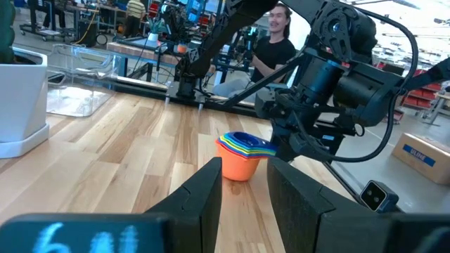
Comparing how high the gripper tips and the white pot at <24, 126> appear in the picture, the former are lower.
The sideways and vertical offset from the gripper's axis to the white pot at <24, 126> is 30.9 cm left and 5.6 cm down.
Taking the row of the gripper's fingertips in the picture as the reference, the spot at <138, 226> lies below it.
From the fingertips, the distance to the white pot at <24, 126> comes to 38.0 cm.
